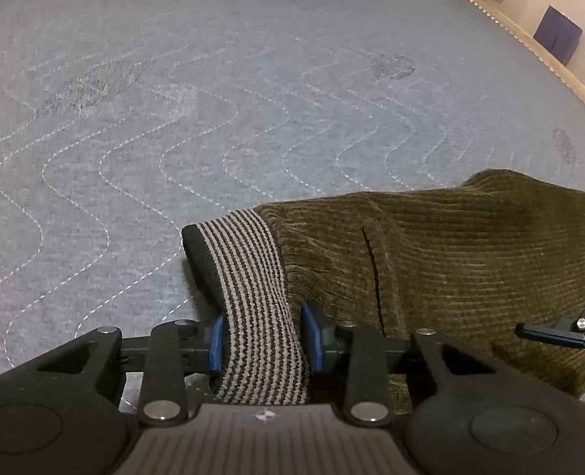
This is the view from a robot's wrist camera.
Depth of the spot at pixel (209, 8) from the viewer? Reply in plain English.
Answer: Somewhere near 54 centimetres.
Depth of the spot at pixel (420, 269) from the viewer? Reply in plain English.
Answer: Somewhere near 23 centimetres.
Depth of the spot at pixel (106, 227) from the viewer? Reply in plain English.
Answer: Somewhere near 26 centimetres.
Depth of the spot at pixel (324, 136) from the viewer? Reply in plain English.
Answer: Somewhere near 38 centimetres.
Depth of the spot at pixel (515, 20) from the viewer? Reply in plain English.
Answer: Somewhere near 136 centimetres.
